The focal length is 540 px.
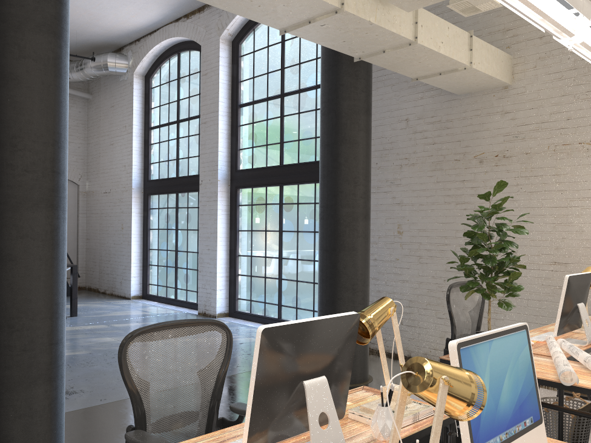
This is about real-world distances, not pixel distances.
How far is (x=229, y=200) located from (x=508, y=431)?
311 inches

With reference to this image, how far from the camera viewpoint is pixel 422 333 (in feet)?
20.2

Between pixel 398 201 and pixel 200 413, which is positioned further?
pixel 398 201

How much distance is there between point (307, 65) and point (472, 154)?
3.27 metres

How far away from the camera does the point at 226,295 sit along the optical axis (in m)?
9.17

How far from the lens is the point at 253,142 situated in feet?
29.2

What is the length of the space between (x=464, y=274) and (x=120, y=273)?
9.52 m

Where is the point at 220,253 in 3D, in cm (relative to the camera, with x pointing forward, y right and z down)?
(909, -127, 54)

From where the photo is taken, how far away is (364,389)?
264 cm

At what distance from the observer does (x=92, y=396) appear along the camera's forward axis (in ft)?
15.7

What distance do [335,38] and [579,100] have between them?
248 cm

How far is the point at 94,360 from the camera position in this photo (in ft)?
19.8

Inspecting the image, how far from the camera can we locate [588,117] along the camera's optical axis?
495 cm

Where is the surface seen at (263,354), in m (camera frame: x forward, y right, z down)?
(1.68, -0.10, 0.42)

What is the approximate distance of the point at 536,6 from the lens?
6.97 ft

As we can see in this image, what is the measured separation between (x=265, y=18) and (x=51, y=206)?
1.93 m

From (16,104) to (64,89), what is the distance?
0.33 meters

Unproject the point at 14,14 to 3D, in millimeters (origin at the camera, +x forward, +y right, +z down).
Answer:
(3120, -1626, -1199)

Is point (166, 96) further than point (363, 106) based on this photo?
Yes

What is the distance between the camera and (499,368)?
63.8 inches

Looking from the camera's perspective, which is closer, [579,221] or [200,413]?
[200,413]

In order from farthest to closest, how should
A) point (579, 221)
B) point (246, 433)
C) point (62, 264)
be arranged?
point (579, 221)
point (62, 264)
point (246, 433)

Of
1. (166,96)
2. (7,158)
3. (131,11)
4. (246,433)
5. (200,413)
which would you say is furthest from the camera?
(166,96)
